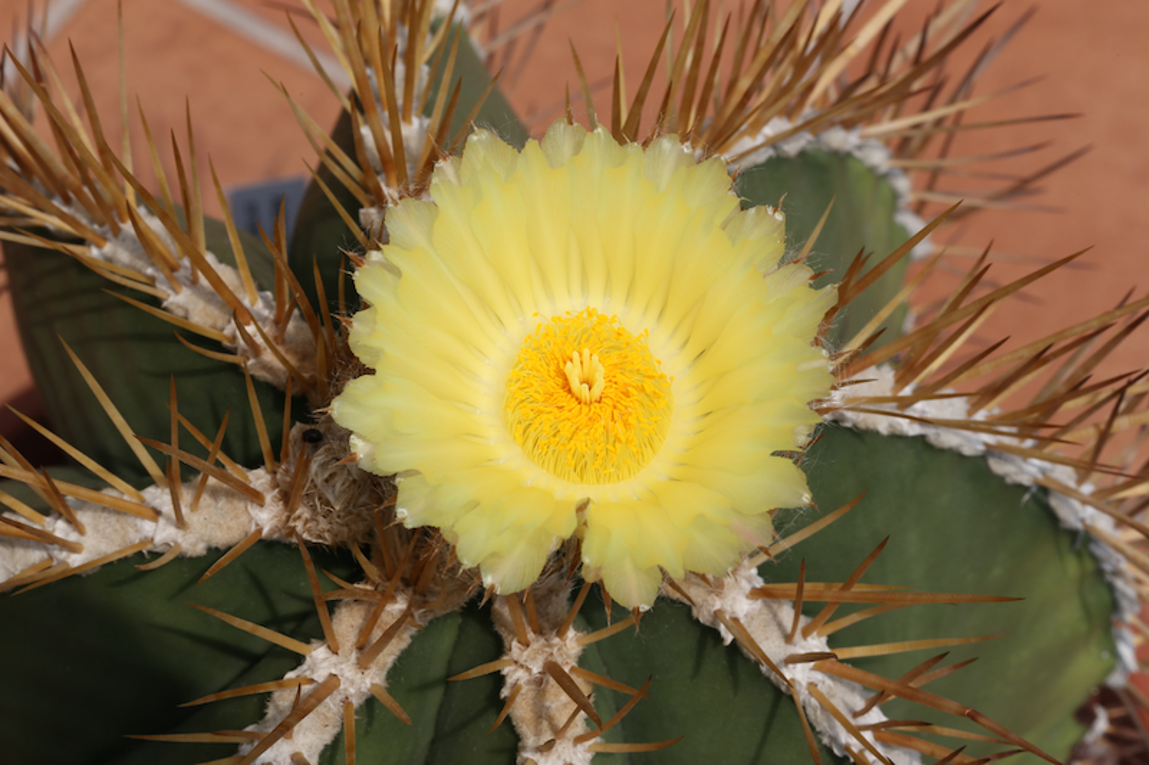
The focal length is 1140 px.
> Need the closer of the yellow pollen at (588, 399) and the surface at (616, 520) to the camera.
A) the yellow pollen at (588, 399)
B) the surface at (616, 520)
B)
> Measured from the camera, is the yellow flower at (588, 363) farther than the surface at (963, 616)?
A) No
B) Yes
A)
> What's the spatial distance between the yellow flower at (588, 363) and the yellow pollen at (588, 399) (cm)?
0.6 centimeters
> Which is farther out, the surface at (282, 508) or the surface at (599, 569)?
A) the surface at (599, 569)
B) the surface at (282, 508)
B)
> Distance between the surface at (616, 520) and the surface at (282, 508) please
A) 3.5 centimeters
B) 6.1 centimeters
B)
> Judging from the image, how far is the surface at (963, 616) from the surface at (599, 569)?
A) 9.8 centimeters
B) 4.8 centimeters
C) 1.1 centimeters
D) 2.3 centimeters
A)
